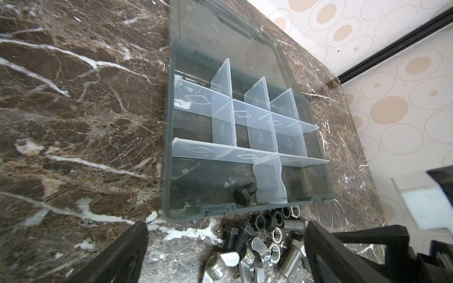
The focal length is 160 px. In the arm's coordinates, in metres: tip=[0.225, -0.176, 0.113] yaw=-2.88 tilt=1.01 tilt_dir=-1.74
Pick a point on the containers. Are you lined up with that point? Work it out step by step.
Containers: at (220, 149)
Going straight down, the gripper lands at: (169, 225)
Offset right in the image ≈ 0.033 m
Offset up in the image ≈ 0.074 m
Image right, in the arm's axes = (cos(yaw), sin(yaw)) = (cos(-2.88), sin(-2.88)) = (-0.966, -0.259)
Image up, in the arm's axes = (-sin(yaw), cos(yaw)) = (0.259, -0.966)
Move = offset right × image right + offset up × image up = 0.033 × (-0.966, -0.259) + 0.074 × (0.259, -0.966) = (-0.013, -0.080) m
New position = tip + move = (0.225, -0.176) + (-0.013, -0.080) = (0.212, -0.256) m
Length of the move = √((-0.013)² + (-0.080)²) = 0.081 m
Lined up (within 0.02 m)? 0.081 ≥ 0.02, so no
